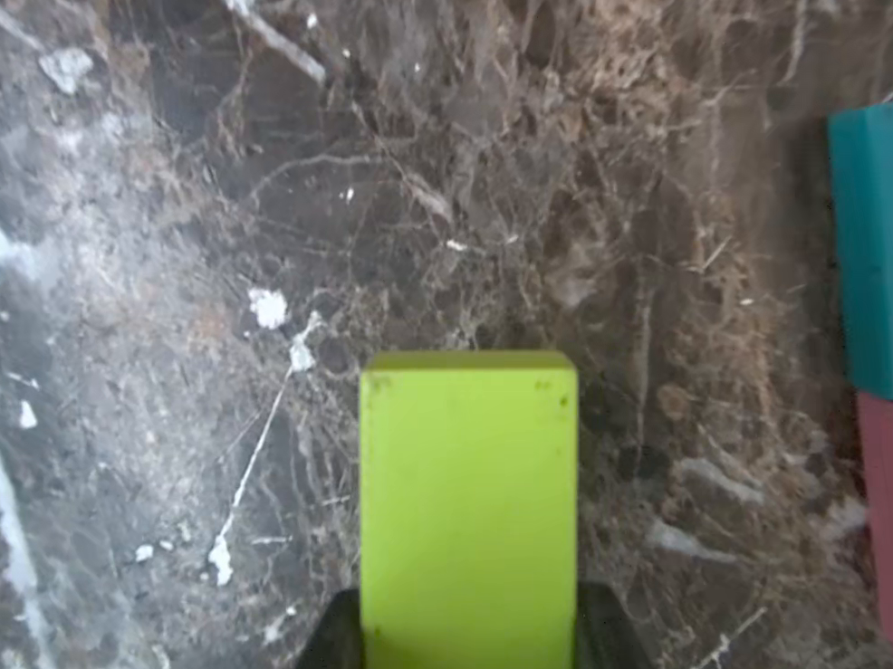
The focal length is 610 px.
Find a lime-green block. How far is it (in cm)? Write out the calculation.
Pixel: (466, 418)
Edges: (360, 586), (575, 586)
Span in pixels = 575 - 360 = 215 px
True span ≈ 2.9 cm
Depth = focal length × true span / span in pixels = 610 × 2.9 / 215 = 8.2 cm
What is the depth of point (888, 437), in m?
0.14
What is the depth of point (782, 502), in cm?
15.0
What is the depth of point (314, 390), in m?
0.14
